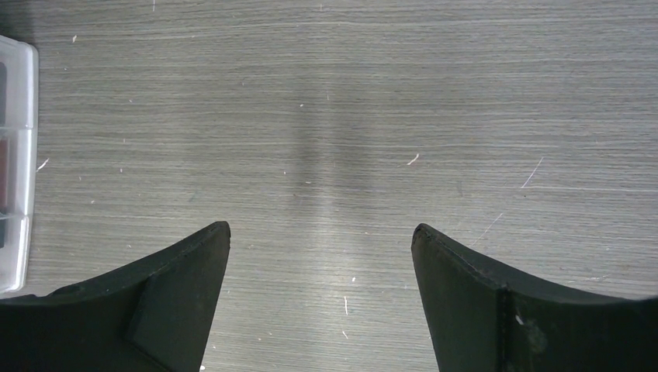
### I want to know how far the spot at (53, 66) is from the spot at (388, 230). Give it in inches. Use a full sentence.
The 3D distance between the spot at (53, 66) and the spot at (388, 230) comes to 13.2 inches.

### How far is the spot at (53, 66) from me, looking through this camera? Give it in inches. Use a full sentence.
In this image, the depth of the spot at (53, 66) is roughly 11.9 inches.

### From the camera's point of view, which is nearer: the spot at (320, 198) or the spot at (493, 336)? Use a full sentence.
Between the spot at (320, 198) and the spot at (493, 336), the one more in the foreground is the spot at (493, 336).

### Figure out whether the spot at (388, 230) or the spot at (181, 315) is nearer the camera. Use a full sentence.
The spot at (181, 315) and the spot at (388, 230) differ in depth, and the closer of them is the spot at (181, 315).

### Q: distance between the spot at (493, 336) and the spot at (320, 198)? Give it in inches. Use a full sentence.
From the spot at (493, 336) to the spot at (320, 198) it is 8.3 inches.

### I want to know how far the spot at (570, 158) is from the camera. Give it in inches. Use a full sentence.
From the lens, the spot at (570, 158) is about 10.1 inches away.

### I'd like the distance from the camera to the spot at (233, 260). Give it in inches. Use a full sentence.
The picture puts the spot at (233, 260) at a depth of 11.7 inches.

